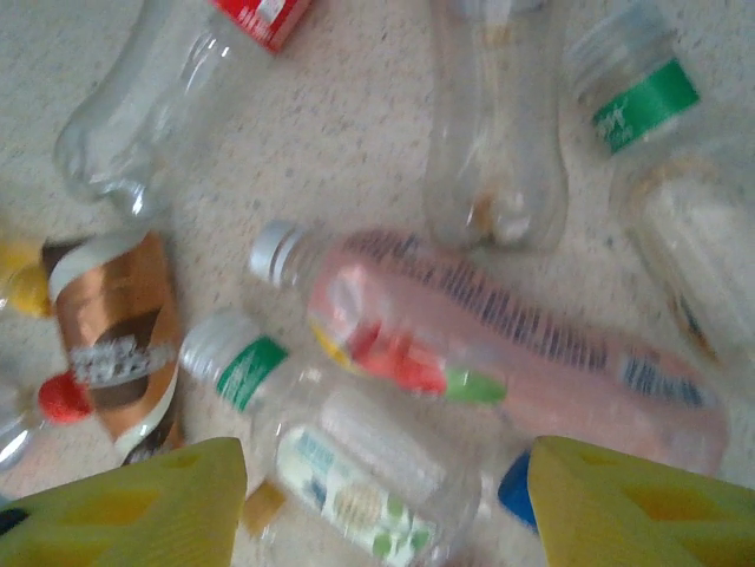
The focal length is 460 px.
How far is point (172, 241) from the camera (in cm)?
28.1
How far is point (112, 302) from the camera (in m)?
0.231
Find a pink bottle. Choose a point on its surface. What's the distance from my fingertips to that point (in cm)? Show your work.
Where the fingertips would meet: at (386, 460), depth: about 9.3 cm
Pink bottle: at (405, 312), depth: about 18.2 cm
Forward = object depth - fingertip depth = 18.2 - 9.3 = 8.9 cm
Right of the fingertips: about 0.9 cm
Down from the fingertips: about -2.5 cm
Straight-line distance = sqrt(forward^2 + right^2 + down^2) = sqrt(8.9^2 + 0.9^2 + (-2.5)^2) = 9.3 cm
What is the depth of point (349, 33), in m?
0.246
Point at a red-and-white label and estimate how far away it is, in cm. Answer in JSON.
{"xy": [268, 20], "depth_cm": 21.5}
